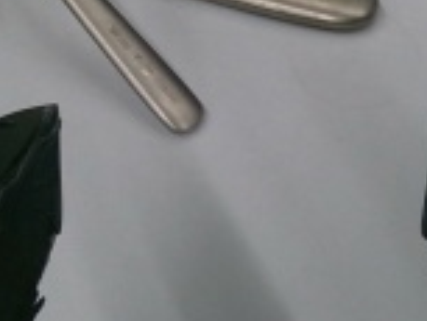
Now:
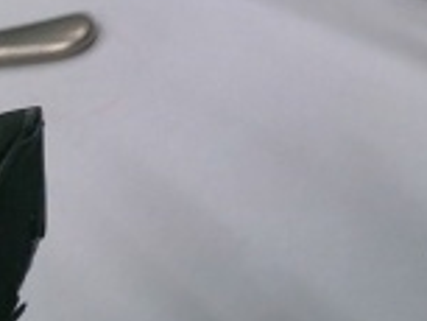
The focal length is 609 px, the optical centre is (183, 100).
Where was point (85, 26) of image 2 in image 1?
[367, 5]
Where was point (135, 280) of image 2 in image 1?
[380, 315]
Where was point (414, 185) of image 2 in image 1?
out of view
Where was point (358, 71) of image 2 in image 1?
out of view
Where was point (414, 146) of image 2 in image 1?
out of view
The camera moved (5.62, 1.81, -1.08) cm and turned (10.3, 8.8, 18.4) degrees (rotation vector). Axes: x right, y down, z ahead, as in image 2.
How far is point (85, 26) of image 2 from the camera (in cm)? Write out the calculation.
Match in image 1: (367, 5)
Lens distortion: small
Corrected for the turn = (367, 5) rotated by (-10.3, -8.8, -18.4) degrees = (248, 79)
Shift in x = 248 - 85 = 163 px
Pixels from centre = 248 - 183 = 65 px
Depth = (focal length · move right - pixels from centre · move ahead) / shift = (609 · 5.62 - 65 · (-1.08)) / 163 = (3422.58 - (-70.2)) / 163 = 3492.78 / 163 = 21.4 cm
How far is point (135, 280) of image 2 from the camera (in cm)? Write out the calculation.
Match in image 1: (380, 315)
Lens distortion: small
Corrected for the turn = (380, 315) rotated by (-10.3, -8.8, -18.4) degrees = (368, 369)
Shift in x = 368 - 135 = 233 px
Pixels from centre = 368 - 183 = 185 px
Depth = (focal length · move right - pixels from centre · move ahead) / shift = (609 · 5.62 - 185 · (-1.08)) / 233 = (3422.58 - (-199.8)) / 233 = 3622.38 / 233 = 15.5 cm
